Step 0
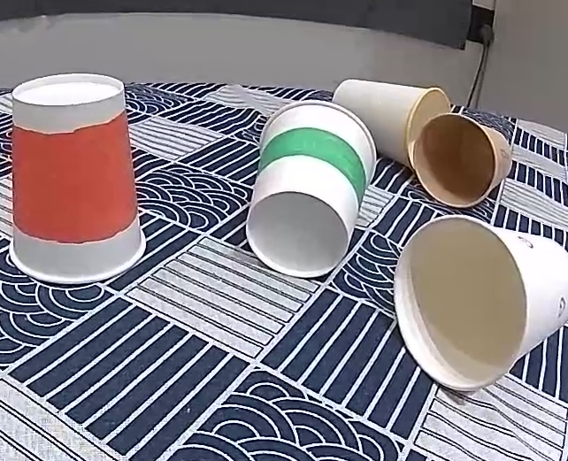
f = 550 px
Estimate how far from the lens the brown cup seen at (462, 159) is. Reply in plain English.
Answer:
42.5 centimeters, roughly.
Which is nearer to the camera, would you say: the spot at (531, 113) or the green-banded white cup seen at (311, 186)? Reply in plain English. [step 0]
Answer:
The nearer one is the green-banded white cup seen at (311, 186).
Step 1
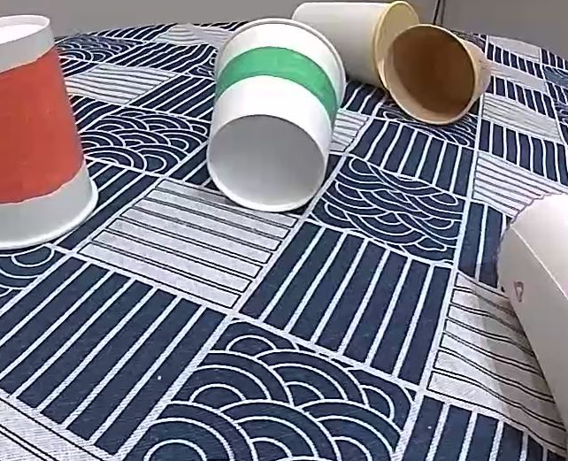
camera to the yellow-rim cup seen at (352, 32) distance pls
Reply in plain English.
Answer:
I'd say 39.3 centimeters.
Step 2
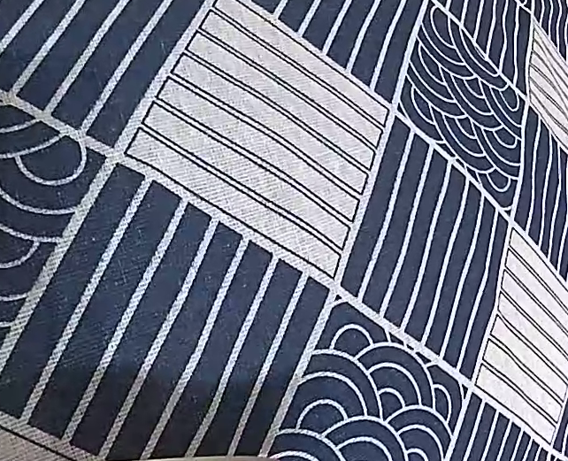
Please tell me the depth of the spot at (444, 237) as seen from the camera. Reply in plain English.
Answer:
The spot at (444, 237) sits about 19.9 centimeters away.
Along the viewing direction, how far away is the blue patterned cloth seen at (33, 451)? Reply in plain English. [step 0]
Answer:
16.5 centimeters or so.
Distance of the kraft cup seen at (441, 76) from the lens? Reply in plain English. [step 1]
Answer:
I'd say 38.8 centimeters.
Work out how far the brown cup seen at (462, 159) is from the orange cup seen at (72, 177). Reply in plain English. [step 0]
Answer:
About 30.9 centimeters.
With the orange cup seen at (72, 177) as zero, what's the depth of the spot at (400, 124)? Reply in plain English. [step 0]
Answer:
My estimate is 19.3 centimeters.
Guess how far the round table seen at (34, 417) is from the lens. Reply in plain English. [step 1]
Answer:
Depth: 14.8 centimeters.
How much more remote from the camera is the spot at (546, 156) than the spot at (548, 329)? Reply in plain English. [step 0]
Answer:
About 38.2 centimeters further away.
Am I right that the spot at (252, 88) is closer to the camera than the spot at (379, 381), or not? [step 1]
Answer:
No.
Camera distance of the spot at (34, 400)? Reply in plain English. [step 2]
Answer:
The spot at (34, 400) sits about 11.5 centimeters away.
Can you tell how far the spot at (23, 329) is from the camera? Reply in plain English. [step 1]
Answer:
Estimated at 17.8 centimeters.
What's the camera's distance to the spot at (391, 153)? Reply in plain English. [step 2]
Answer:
Estimated at 19.2 centimeters.
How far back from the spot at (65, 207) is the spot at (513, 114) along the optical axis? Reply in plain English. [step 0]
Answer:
The spot at (513, 114) sits 93.0 centimeters further back.
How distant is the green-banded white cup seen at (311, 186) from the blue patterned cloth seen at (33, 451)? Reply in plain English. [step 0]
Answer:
My estimate is 17.3 centimeters.
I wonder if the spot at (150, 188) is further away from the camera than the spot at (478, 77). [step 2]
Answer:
No.
